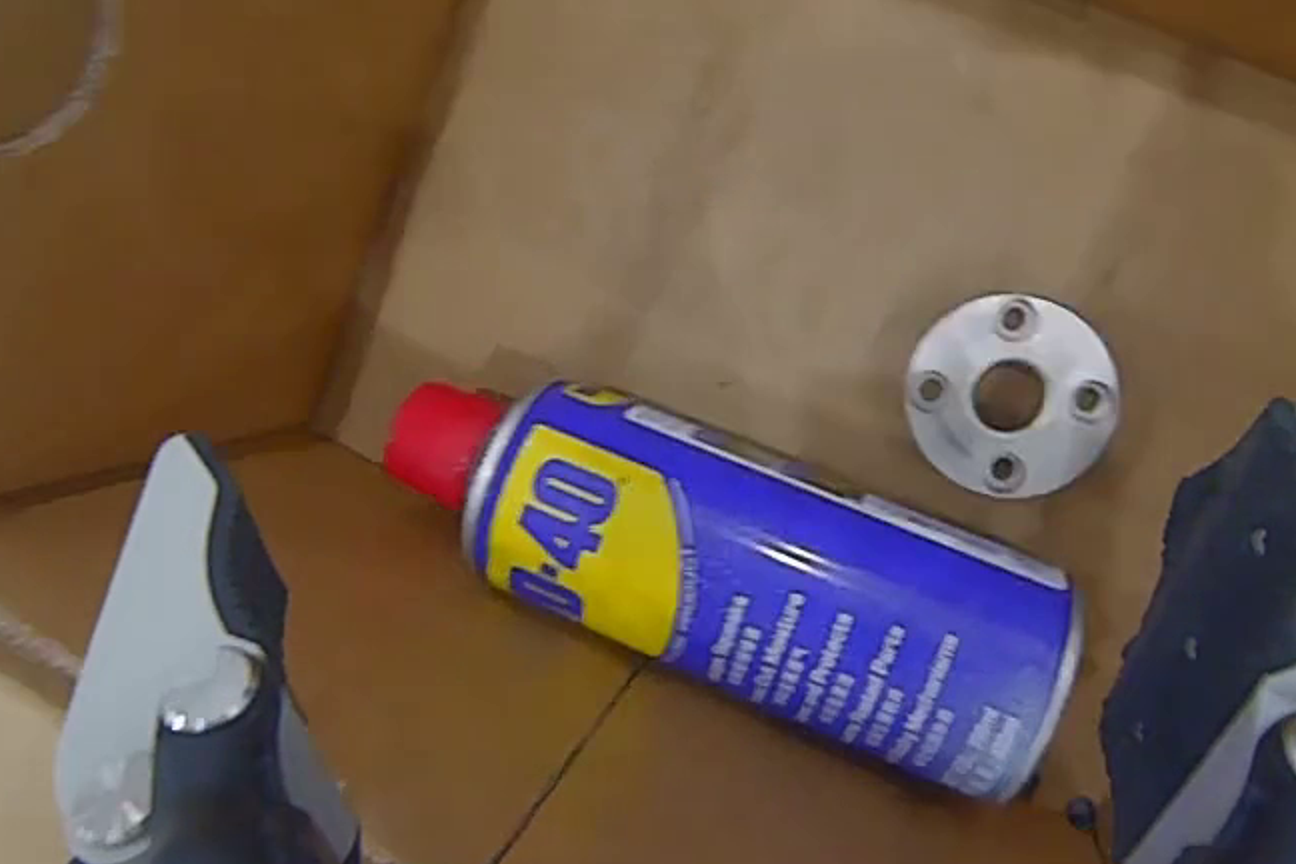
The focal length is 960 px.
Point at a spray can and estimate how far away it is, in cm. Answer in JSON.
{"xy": [757, 617], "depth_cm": 24.2}
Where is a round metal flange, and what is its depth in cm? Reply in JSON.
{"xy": [1015, 395], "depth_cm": 27.4}
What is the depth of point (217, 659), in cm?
8.9
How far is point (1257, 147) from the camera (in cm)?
25.9
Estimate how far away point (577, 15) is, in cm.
30.1
